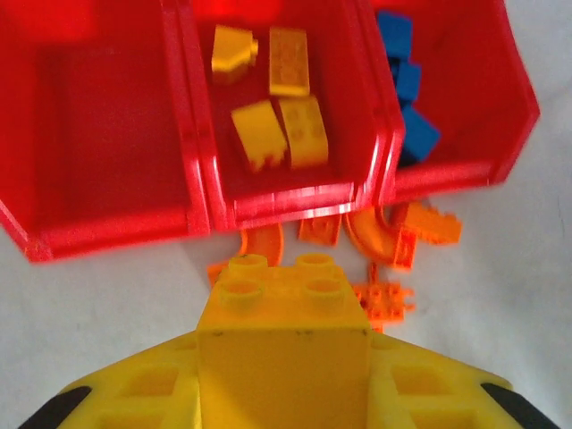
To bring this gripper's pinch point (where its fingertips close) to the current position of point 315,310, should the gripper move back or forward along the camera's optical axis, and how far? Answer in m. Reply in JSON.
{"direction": "back", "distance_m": 0.024}

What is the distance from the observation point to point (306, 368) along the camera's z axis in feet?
0.213

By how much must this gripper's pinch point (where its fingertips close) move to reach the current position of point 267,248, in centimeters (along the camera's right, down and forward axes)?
(-1.1, -1.1, 17.5)

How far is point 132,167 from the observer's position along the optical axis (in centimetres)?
27.4

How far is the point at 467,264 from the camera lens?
1.011 ft

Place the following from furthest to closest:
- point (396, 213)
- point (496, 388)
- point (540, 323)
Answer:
point (540, 323) → point (396, 213) → point (496, 388)

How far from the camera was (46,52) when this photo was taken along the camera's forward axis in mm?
261

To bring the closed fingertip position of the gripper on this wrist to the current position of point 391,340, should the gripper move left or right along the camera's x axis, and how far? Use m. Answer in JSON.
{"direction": "right", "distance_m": 0.025}

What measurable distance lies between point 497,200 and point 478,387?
0.313 metres

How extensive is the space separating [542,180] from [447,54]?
153 millimetres

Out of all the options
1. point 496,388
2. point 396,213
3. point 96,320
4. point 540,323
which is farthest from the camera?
point 540,323

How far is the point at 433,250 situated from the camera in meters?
0.305

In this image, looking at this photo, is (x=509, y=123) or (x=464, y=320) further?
(x=464, y=320)

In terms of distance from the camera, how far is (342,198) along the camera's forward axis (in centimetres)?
26.2

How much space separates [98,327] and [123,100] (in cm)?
17.7

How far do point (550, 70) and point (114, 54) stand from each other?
0.419 m

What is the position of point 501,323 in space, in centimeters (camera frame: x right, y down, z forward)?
(19.3, 9.5, 30.4)

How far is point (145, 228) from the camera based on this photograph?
0.235 meters

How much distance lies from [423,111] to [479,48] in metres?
0.063

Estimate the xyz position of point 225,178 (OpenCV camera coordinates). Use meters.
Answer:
(-0.043, -0.029, 0.273)

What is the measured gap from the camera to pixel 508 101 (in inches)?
10.38

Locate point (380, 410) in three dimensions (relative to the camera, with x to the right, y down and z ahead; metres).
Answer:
(0.016, 0.031, 0.055)

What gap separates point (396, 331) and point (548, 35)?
0.348m

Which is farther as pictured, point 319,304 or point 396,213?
point 396,213

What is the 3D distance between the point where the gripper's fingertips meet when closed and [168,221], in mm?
165

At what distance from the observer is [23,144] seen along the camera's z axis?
0.744ft
